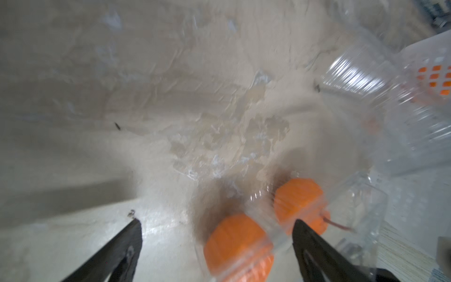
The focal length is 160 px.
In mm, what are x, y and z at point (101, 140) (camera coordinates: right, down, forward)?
(-70, 2, 94)

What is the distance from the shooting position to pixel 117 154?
9.9 cm

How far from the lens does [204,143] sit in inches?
5.03

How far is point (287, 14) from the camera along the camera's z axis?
0.14 meters

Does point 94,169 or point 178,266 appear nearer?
point 94,169

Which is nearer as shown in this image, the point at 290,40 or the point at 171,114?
the point at 171,114

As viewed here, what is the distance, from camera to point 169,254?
13.2cm

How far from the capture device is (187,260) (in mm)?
142

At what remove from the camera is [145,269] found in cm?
12.4

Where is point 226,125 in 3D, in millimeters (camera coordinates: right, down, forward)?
(7, -9, 134)

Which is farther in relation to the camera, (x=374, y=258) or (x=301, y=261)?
(x=374, y=258)

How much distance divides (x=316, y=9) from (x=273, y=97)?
0.10 meters

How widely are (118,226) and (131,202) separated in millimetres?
17

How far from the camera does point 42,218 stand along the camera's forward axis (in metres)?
0.09

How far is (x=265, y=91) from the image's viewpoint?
147 millimetres

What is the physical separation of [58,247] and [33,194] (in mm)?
34

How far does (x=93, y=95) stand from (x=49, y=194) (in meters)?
0.06

